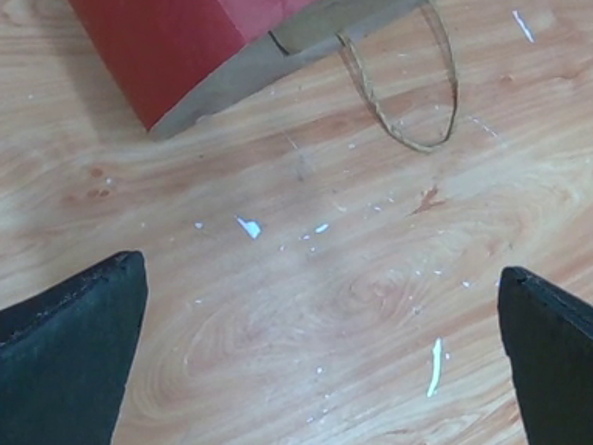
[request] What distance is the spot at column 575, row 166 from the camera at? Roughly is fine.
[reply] 420 millimetres
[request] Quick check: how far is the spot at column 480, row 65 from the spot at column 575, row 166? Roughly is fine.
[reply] 100 millimetres
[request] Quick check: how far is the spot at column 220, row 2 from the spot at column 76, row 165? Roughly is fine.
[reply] 132 millimetres
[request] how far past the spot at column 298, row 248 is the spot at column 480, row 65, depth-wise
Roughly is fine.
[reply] 63 millimetres
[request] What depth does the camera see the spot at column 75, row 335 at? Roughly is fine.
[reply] 111 millimetres
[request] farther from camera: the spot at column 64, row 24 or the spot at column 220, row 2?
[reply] the spot at column 64, row 24
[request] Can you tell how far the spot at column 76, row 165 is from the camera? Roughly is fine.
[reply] 310 millimetres
